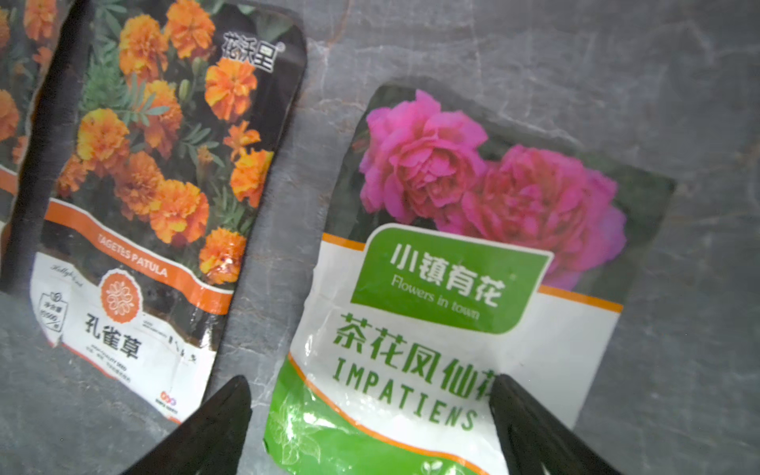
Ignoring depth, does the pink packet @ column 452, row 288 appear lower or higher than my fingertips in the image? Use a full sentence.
The pink packet @ column 452, row 288 is higher in the image.

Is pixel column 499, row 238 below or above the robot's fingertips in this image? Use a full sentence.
In the image, pixel column 499, row 238 is above the robot's fingertips.

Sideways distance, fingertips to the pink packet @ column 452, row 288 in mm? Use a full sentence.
With respect to the gripper tips, the lateral displacement of the pink packet @ column 452, row 288 is 27 mm right.

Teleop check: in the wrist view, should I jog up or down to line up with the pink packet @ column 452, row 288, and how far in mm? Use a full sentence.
Looking through the wrist camera, the vertical separation between the gripper's forward line and the pink packet @ column 452, row 288 is 33 mm up.

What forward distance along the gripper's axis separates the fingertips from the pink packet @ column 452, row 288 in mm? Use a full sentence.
Along where the gripper points, the separation between its tips and the pink packet @ column 452, row 288 is 11 mm.

